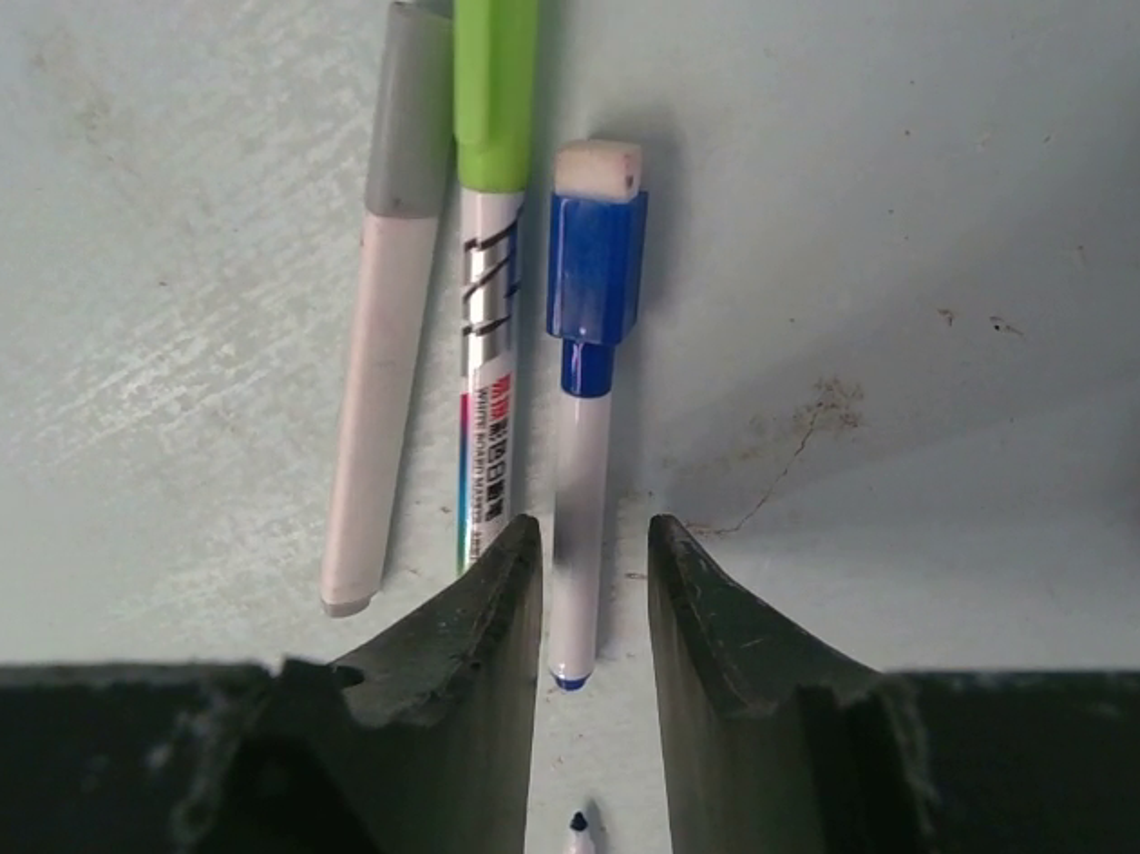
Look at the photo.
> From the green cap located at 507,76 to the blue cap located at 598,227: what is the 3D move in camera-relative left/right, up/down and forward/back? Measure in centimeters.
1.3 cm to the right, 2.1 cm down and 0.3 cm forward
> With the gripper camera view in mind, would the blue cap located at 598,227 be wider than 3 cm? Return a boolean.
False
